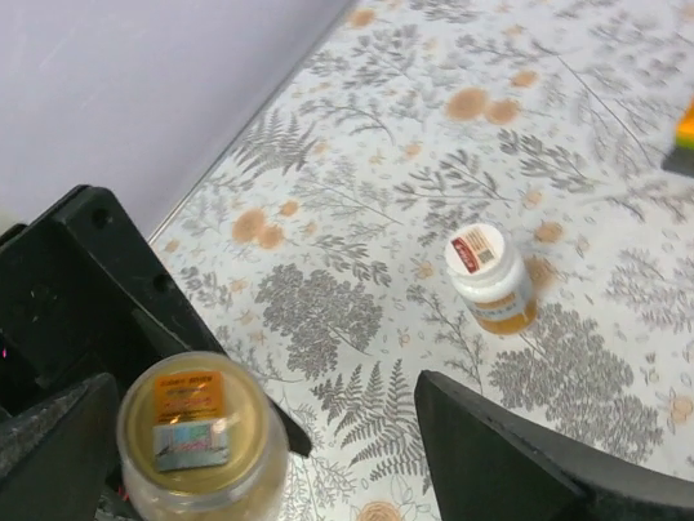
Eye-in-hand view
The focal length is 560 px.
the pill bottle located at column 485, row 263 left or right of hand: right
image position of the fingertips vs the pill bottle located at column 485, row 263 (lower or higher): lower
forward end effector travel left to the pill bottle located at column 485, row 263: 178 millimeters
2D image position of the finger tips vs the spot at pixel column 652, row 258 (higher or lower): lower
